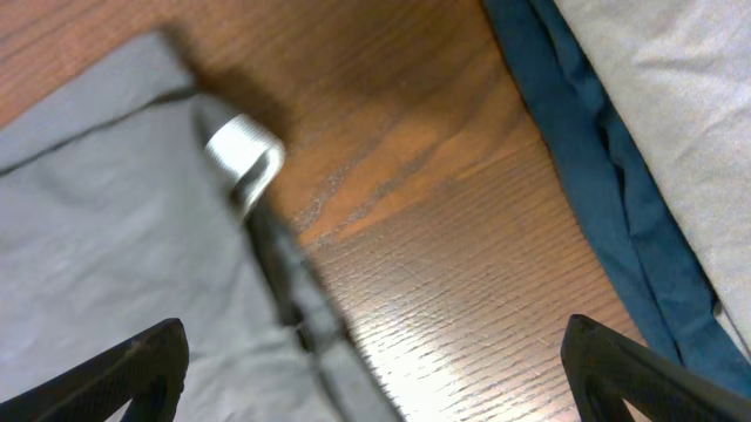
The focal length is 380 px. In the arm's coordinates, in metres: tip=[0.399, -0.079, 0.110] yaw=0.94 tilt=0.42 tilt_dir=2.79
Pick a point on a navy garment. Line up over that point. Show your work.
Navy garment: at (629, 227)
Spot straight below the gripper: (399, 266)
Error right in the picture ≈ 0.118 m
Error up in the picture ≈ 0.024 m
Picture right, in the arm's axes = (cos(yaw), sin(yaw)) = (cos(0.94), sin(0.94)) = (0.590, 0.808)
Picture up, in the arm's axes = (-sin(yaw), cos(yaw)) = (-0.808, 0.590)
Move = error right × picture right + error up × picture up = 0.118 × (0.590, 0.808) + 0.024 × (-0.808, 0.590) = (0.050, 0.110) m
New position = tip + move = (0.399, -0.079) + (0.050, 0.110) = (0.449, 0.031) m
Distance to move = √(0.050² + 0.110²) = 0.121 m
Lined up before the move (within 0.02 m)? 0.121 ≥ 0.02, so no
